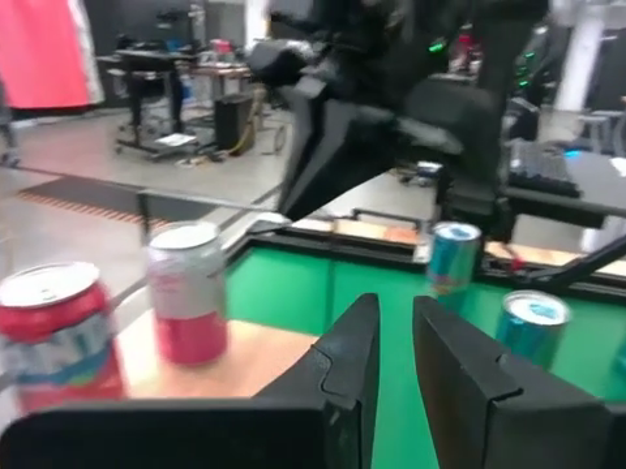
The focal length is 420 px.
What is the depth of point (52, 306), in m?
0.26
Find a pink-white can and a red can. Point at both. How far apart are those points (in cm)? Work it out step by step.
Pink-white can: pixel (185, 271), depth ≈ 34.8 cm
Red can: pixel (51, 312), depth ≈ 25.8 cm
Offset in the image plane ≈ 5.0 cm
Depth offset = 34.8 − 25.8 = 9.0 cm
Distance = √(offset in the image plane² + depth offset²) = √(5.0² + 9.0²) = 10.3 cm
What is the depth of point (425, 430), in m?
0.40
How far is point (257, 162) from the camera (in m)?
4.15
